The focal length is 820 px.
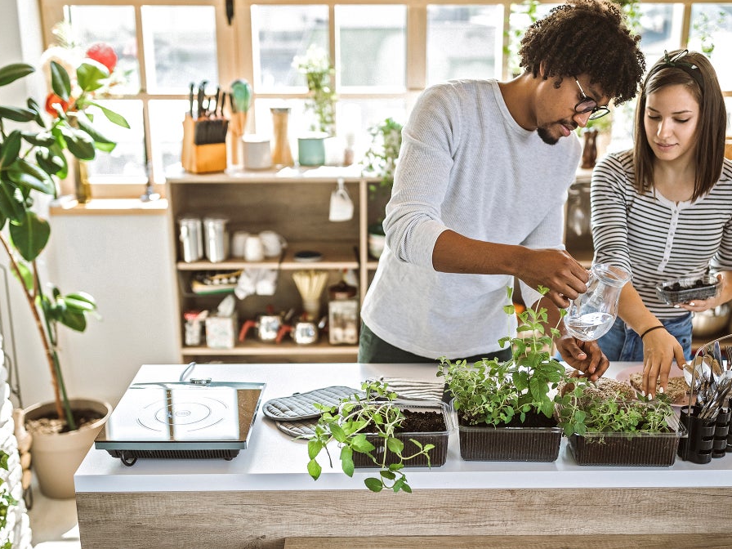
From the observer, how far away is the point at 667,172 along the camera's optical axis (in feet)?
6.66

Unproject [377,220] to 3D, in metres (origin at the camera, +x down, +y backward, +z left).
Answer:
(-0.23, -3.48, -0.05)

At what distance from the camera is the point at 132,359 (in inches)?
142

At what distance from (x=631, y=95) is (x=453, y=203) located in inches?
17.3

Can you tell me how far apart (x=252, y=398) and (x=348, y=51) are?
7.17 feet

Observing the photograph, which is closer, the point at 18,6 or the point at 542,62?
the point at 542,62

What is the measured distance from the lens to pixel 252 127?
355 centimetres

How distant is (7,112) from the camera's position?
8.43 ft

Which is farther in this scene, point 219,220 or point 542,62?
point 219,220

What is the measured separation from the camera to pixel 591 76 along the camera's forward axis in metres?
1.55

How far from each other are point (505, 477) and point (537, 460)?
0.07 m

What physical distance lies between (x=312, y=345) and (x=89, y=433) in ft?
3.07

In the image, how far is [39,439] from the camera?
3.08 meters

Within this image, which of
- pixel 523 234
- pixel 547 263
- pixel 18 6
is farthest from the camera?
pixel 18 6

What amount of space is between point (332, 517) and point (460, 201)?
0.74 m

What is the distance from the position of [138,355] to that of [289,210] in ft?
3.03

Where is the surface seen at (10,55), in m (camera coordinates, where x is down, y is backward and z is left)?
(-0.86, -3.23, 1.40)

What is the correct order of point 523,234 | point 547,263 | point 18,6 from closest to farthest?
1. point 547,263
2. point 523,234
3. point 18,6

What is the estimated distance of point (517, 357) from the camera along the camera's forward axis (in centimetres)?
143

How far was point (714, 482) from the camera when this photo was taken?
4.76ft

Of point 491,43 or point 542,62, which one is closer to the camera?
point 542,62

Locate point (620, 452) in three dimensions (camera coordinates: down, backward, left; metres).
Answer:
(0.31, -1.43, -0.45)

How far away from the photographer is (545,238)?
6.26ft
